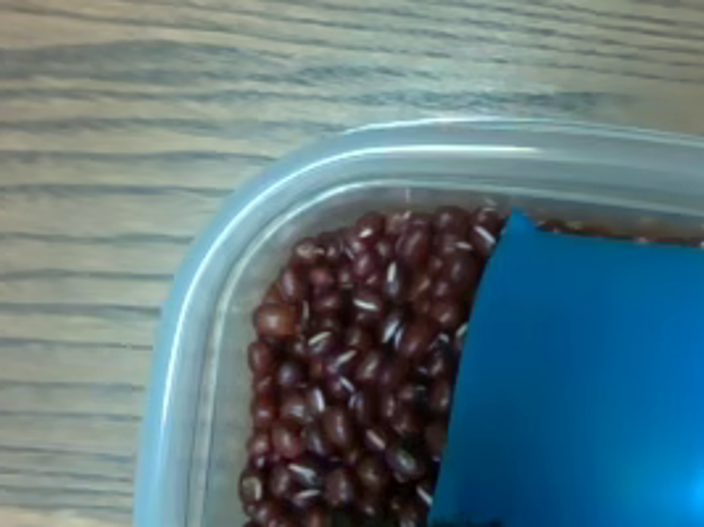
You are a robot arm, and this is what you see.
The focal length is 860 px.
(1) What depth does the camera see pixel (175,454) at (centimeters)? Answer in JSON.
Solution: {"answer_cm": 13.9}
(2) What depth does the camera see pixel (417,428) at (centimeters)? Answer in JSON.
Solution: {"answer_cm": 15.6}
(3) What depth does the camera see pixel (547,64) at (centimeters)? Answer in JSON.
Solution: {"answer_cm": 20.7}
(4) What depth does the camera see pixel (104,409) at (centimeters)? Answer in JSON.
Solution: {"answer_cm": 21.4}
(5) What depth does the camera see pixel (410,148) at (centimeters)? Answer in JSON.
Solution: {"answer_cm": 13.9}
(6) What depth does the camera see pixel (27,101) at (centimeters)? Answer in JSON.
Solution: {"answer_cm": 21.5}
